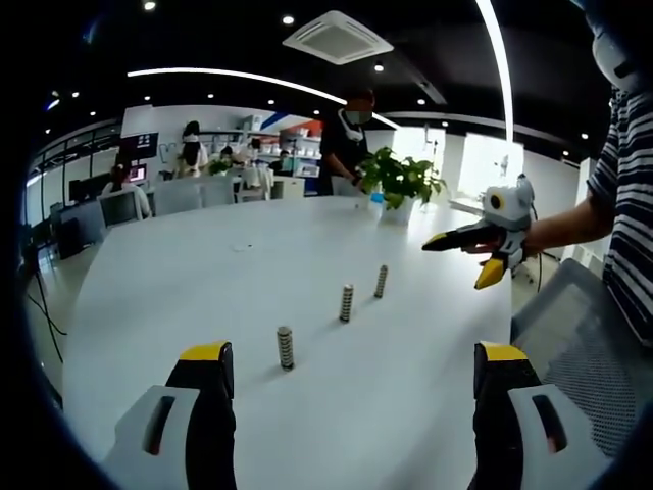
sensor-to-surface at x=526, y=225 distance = 24.1 centimeters
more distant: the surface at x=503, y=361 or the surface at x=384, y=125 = the surface at x=384, y=125
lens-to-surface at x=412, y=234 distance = 81.8 centimeters
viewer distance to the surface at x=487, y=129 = 298.1 centimeters
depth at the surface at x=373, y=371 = 22.4 centimeters
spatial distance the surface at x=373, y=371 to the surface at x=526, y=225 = 30.4 centimeters
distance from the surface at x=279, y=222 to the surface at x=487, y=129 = 433.8 centimeters
